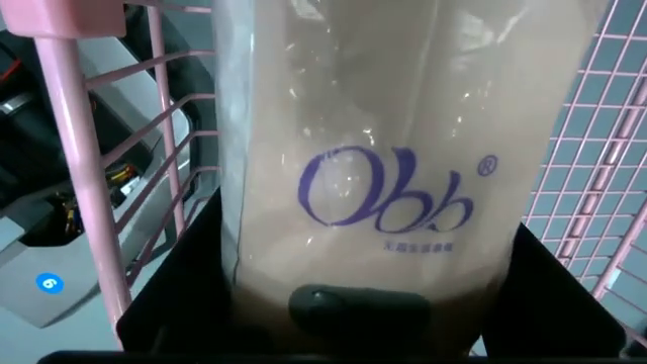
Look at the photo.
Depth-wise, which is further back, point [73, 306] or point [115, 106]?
point [73, 306]

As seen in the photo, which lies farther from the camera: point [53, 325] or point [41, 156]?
point [53, 325]

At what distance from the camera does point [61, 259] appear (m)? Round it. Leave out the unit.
0.63

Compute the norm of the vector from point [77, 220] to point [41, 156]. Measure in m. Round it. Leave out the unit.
0.15

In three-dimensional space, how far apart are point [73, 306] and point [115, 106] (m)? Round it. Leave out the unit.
0.45

